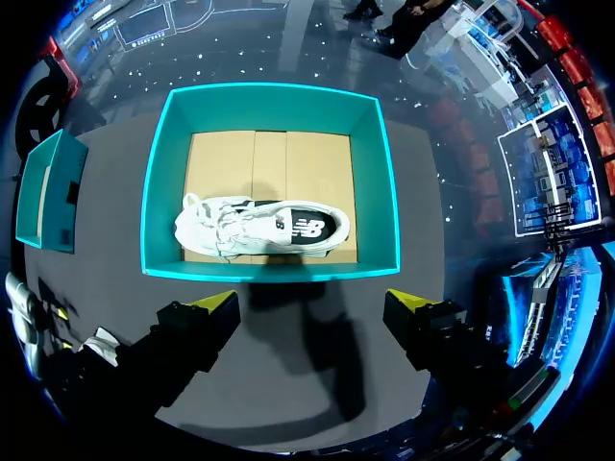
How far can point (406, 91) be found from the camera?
52.7 centimetres

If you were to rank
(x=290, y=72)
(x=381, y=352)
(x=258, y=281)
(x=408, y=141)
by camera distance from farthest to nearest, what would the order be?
1. (x=408, y=141)
2. (x=290, y=72)
3. (x=381, y=352)
4. (x=258, y=281)

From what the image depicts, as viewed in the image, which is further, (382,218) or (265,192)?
(265,192)

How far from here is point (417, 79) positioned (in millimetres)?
560

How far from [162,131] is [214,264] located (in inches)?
9.54

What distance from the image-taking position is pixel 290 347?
357mm

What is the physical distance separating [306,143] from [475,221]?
1.959 ft

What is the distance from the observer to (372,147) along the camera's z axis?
0.338 metres

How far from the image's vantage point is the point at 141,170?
331 mm

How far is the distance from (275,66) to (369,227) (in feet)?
1.583

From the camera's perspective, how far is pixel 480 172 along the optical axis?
0.573 m

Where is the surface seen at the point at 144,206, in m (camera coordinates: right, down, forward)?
(-0.228, -0.021, 0.209)

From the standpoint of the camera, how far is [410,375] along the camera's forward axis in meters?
0.403

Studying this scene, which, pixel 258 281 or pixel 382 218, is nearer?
pixel 258 281

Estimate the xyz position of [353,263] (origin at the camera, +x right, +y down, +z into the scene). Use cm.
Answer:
(7.8, 7.9, 37.2)

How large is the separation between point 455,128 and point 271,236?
75.6 centimetres

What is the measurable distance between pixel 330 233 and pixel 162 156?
312mm

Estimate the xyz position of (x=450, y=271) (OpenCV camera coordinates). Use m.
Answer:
(0.396, 0.143, 0.473)

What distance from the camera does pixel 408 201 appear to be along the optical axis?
0.462 metres

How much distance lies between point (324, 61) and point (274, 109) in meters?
0.319

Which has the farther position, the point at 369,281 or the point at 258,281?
the point at 369,281

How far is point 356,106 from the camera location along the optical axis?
33.0 cm

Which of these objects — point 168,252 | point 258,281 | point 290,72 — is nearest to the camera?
point 258,281
